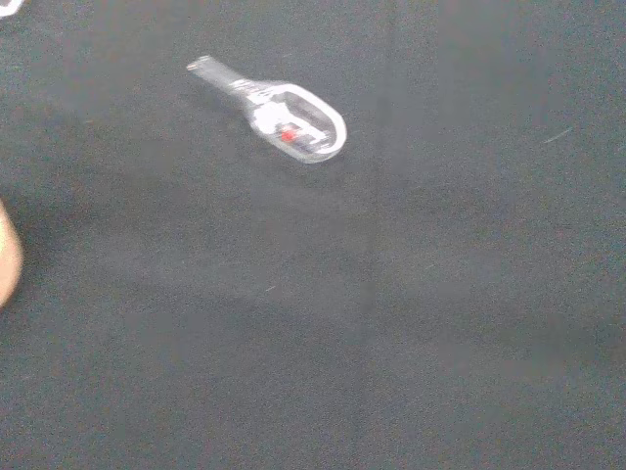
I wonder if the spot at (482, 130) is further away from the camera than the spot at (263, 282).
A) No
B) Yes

B

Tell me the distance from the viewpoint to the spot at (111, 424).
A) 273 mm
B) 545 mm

A

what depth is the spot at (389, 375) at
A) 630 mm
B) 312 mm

B

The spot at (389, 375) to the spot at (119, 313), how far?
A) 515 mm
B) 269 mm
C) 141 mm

C

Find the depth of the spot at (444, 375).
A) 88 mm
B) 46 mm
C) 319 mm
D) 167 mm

C

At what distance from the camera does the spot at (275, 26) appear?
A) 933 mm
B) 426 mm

B

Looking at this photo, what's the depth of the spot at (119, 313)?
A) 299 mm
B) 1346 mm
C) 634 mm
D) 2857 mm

A

